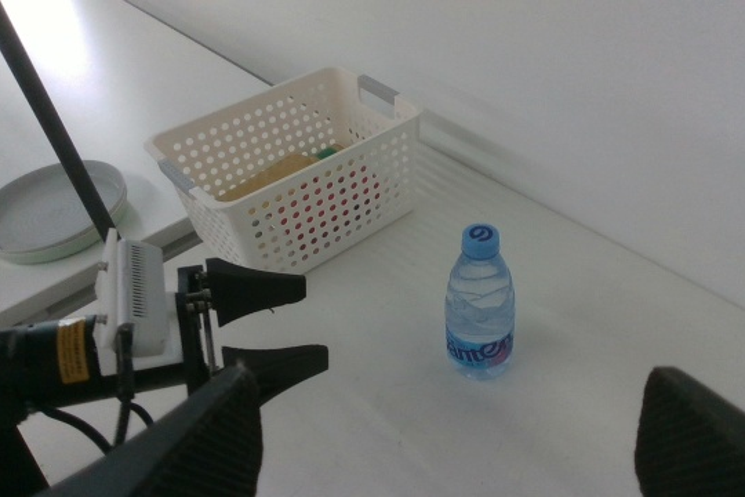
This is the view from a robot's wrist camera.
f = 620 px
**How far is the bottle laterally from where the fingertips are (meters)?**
right: 0.045 m

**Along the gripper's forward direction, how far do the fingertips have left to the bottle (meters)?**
0.379 m

